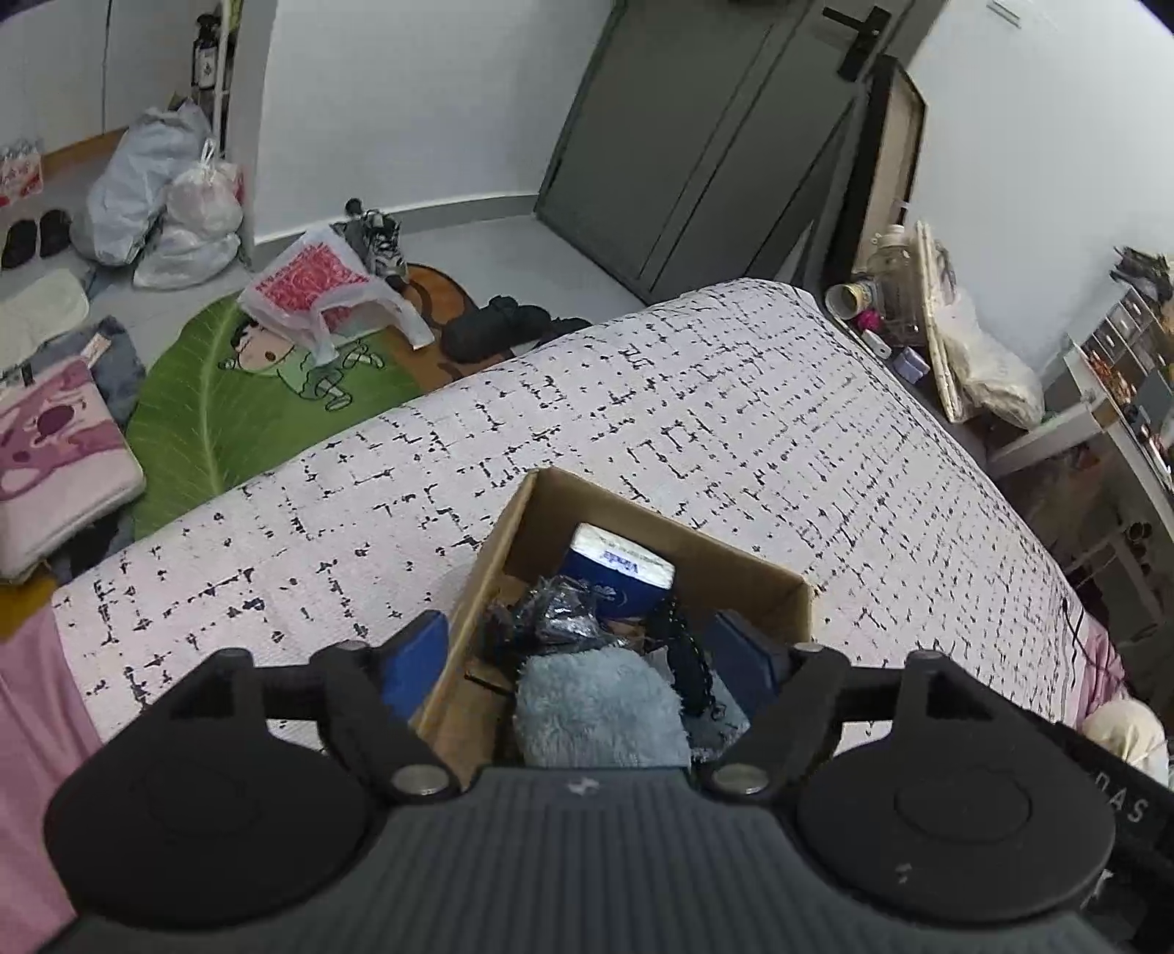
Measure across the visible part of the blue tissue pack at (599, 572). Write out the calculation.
Actual size ≈ 5.3 cm
Edge pixels: (565, 556), (660, 601)
Size in pixels = √((660 - 565)² + (601 - 556)²) = 105 px
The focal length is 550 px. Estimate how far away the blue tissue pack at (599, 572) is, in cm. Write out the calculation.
Depth = focal length × actual size / size in pixels = 550 × 5.3 / 105 = 27.8 cm
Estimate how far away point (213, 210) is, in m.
0.848
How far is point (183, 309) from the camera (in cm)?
89.2
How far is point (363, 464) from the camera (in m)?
0.314
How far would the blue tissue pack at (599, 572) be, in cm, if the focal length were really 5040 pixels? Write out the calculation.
Depth = focal length × actual size / size in pixels = 5040 × 5.3 / 105 = 254.4 cm
